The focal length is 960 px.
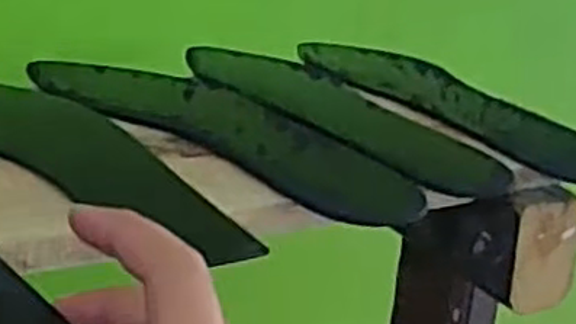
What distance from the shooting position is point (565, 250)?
1.471 ft

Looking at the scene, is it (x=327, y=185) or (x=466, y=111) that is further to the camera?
(x=466, y=111)

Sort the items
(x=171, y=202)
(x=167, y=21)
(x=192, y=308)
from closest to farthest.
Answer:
(x=192, y=308) < (x=171, y=202) < (x=167, y=21)

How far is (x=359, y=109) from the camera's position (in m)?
0.480

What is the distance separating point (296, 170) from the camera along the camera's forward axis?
0.384 m

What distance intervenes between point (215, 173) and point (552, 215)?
0.535 ft

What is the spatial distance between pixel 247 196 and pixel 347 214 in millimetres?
39

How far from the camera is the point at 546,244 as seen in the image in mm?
443

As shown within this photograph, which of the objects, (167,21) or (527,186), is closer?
(527,186)

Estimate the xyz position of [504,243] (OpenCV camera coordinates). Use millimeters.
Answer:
(98, 37, 440)

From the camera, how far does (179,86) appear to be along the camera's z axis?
0.476 m

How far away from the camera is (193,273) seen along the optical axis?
243 millimetres

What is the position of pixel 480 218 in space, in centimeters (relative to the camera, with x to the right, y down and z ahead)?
(8.9, 2.6, 45.1)

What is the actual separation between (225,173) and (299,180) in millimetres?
30

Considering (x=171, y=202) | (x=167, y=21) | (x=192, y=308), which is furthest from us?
(x=167, y=21)

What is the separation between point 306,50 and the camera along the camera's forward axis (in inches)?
23.70

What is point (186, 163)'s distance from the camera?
15.16 inches

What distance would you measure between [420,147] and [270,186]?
9.6cm

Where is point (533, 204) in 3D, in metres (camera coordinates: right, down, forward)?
(0.110, 0.019, 0.438)

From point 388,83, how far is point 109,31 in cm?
39.4

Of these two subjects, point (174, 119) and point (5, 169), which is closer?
point (5, 169)

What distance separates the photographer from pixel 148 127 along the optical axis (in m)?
0.415

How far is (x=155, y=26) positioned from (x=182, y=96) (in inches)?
15.70
